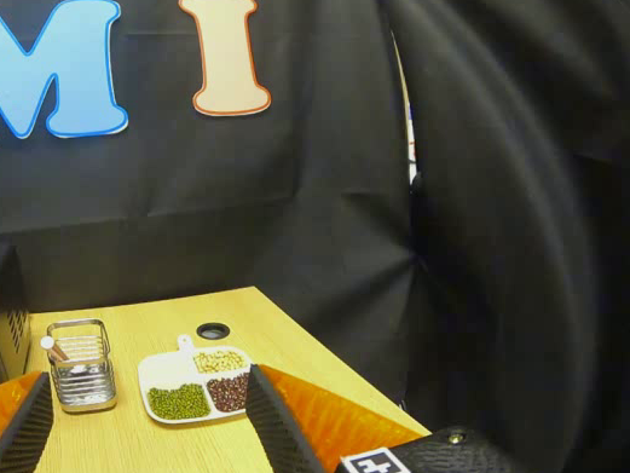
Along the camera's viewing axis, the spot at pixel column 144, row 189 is 625 mm out.
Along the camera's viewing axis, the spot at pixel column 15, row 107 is 460 mm out.
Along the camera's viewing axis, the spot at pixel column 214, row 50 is 649 mm out.
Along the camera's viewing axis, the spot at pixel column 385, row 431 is 104 mm out.
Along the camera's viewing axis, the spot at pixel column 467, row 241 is 769 mm out.
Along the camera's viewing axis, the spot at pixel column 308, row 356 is 525 mm out.
